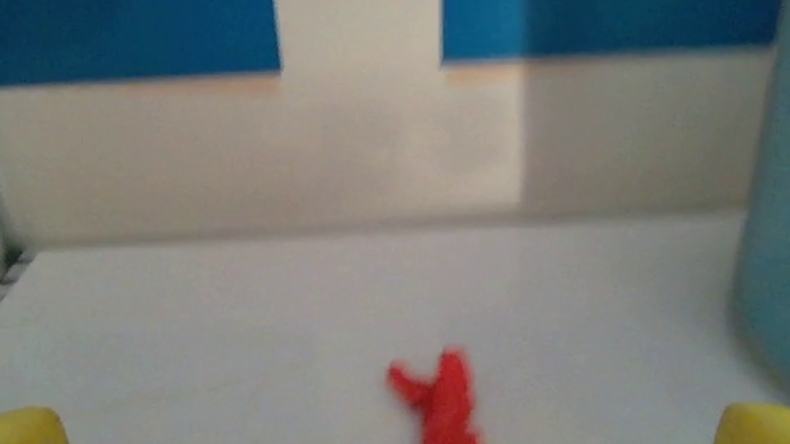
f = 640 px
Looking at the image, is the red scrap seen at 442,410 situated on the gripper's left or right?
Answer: Relative to the gripper, the red scrap seen at 442,410 is on the right.
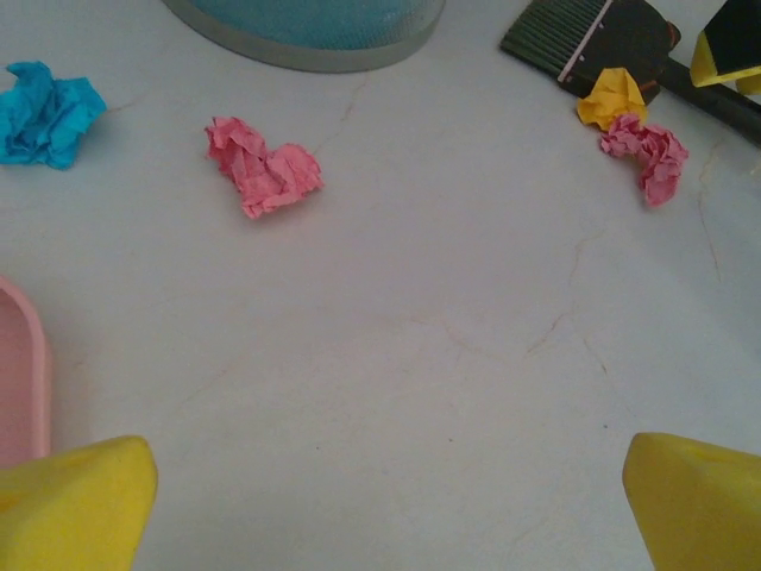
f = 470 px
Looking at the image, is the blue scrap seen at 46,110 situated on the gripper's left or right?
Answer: Relative to the gripper, the blue scrap seen at 46,110 is on the left.
